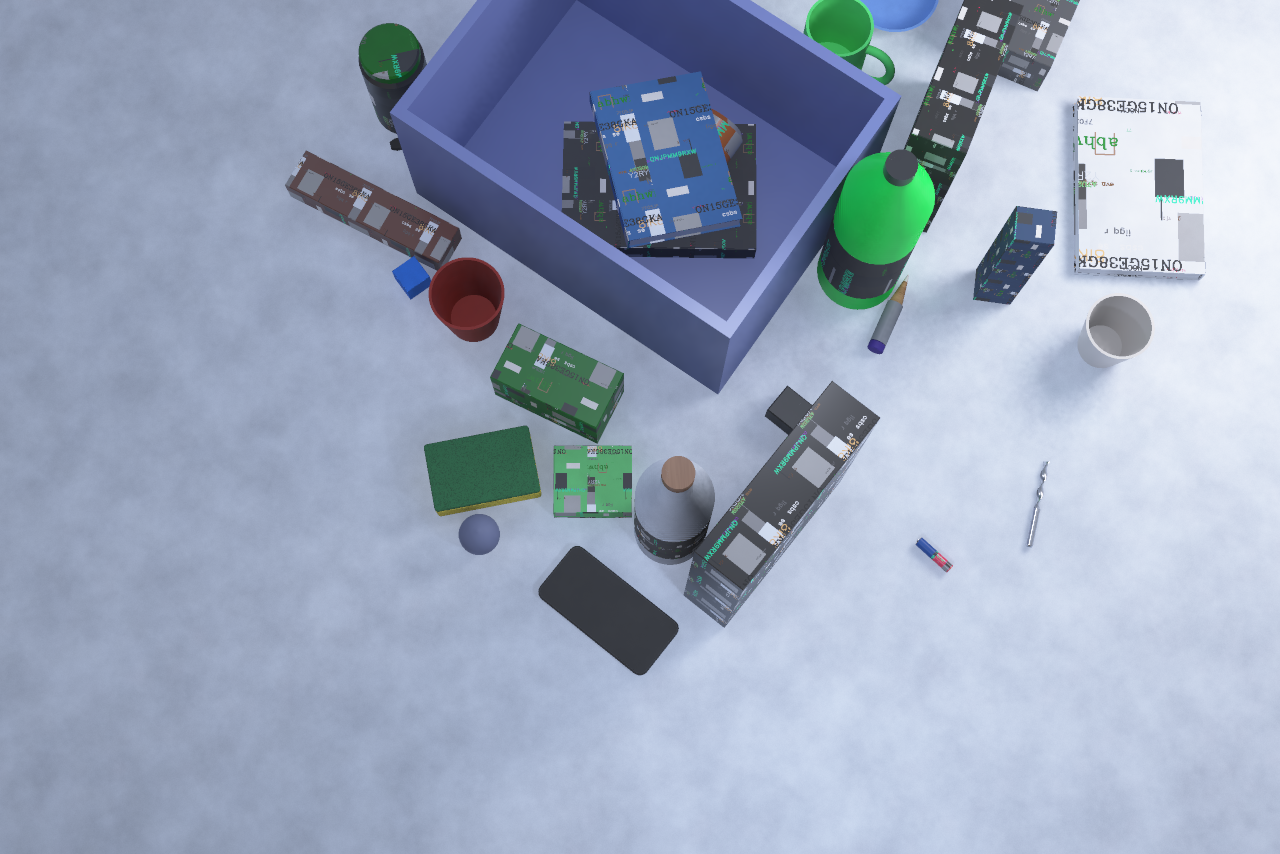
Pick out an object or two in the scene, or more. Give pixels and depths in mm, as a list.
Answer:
- marker [888,320]: 1836 mm
- box [592,482]: 1782 mm

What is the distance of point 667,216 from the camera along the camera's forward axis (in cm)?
173.4

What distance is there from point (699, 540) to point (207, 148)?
0.707 metres

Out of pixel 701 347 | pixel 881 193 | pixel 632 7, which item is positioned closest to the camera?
pixel 881 193

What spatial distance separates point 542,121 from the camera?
190.0 centimetres

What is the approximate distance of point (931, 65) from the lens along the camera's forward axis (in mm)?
1922

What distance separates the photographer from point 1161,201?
1.865m

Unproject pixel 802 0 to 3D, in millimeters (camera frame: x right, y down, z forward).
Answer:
(184, -482, 1938)

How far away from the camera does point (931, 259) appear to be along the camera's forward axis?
1.871 m

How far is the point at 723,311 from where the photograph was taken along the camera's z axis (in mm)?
1853

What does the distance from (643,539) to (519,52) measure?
559 millimetres

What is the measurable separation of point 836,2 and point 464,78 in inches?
16.03

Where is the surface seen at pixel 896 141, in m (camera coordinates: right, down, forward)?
(0.284, -0.317, 1.901)

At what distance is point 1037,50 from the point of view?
1.857 m

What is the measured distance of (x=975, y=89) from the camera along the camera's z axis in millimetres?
1669

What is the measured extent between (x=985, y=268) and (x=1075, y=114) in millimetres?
237

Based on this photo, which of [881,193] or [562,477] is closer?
[881,193]

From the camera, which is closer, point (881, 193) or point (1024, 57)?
point (881, 193)
